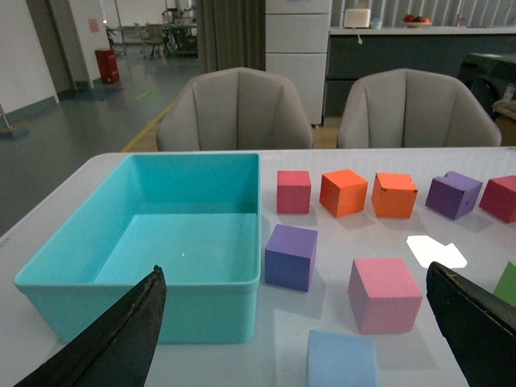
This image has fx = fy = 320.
To get my fingers lined up with the pale blue block located at (341, 359), which way and how far do I move sideways?
A: right: 6 centimeters B: left: 6 centimeters
A: right: 6 centimeters

In the gripper frame, what's the up/down move from the current aim to the pale blue block located at (341, 359)?
A: down: 19 centimeters B: up: 19 centimeters
A: down: 19 centimeters

How far is the pale blue block located at (341, 359) beyond where the jaws currently end, along the gripper axis?
A: 9 centimeters B: 18 centimeters
A: 9 centimeters

